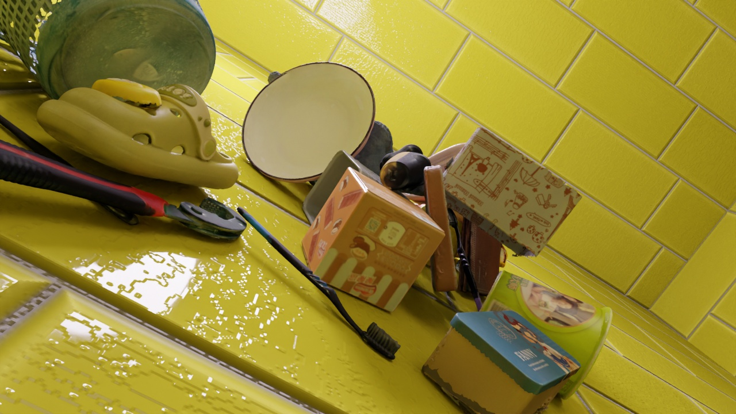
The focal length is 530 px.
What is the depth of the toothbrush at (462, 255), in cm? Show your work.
Edge pixels: (448, 208), (478, 310)
True size parallel to the image plane: about 14.2 cm
Apparent size = sqrt((478 - 448)^2 + (310 - 208)^2) = 106 px
Distance = focal length * true size / apparent size = 530 * 14.2 / 106 = 71.0 cm
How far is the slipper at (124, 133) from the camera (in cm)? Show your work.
Edge pixels: (37, 122), (232, 159)
True size parallel to the image plane: about 16.6 cm
Apparent size = sqrt((232 - 37)^2 + (159 - 122)^2) = 198 px
Distance = focal length * true size / apparent size = 530 * 16.6 / 198 = 44.4 cm
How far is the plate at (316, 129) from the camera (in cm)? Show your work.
Edge pixels: (243, 122), (374, 122)
True size parallel to the image plane: about 18.1 cm
Apparent size = 374 - 243 = 131 px
Distance = focal length * true size / apparent size = 530 * 18.1 / 131 = 73.2 cm
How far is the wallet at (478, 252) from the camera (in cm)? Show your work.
Edge pixels: (465, 217), (462, 292)
True size parallel to the image plane: about 11.0 cm
Apparent size = sqrt((465 - 462)^2 + (292 - 217)^2) = 75 px
Distance = focal length * true size / apparent size = 530 * 11.0 / 75 = 77.7 cm
